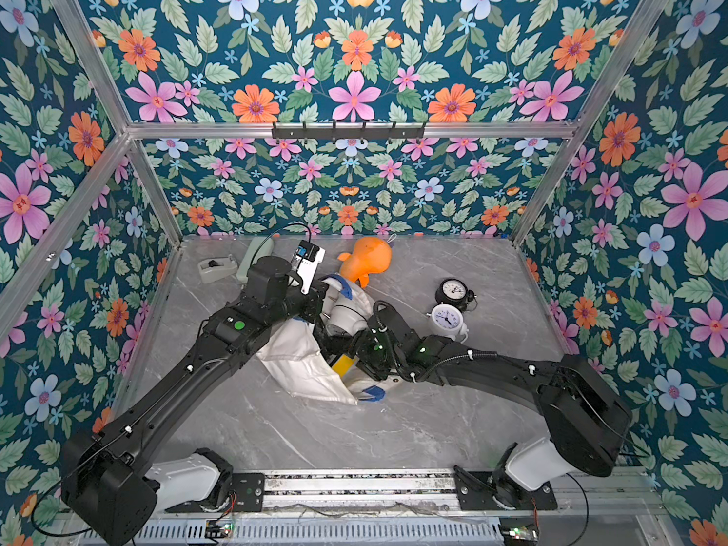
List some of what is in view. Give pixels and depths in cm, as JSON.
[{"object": "small black alarm clock", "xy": [453, 291], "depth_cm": 105.1}, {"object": "black hook rail", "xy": [394, 132], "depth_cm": 93.6}, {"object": "small white grey device", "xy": [208, 268], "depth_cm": 109.6}, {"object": "aluminium base rail", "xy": [345, 491], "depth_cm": 77.3}]
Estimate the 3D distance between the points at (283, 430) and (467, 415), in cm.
44.3
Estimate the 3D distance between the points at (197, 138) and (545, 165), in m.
1.003
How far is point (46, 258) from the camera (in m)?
0.678
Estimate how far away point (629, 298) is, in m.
0.822
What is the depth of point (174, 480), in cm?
53.2
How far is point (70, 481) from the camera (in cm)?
41.0
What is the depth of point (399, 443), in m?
0.827
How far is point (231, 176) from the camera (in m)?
1.085
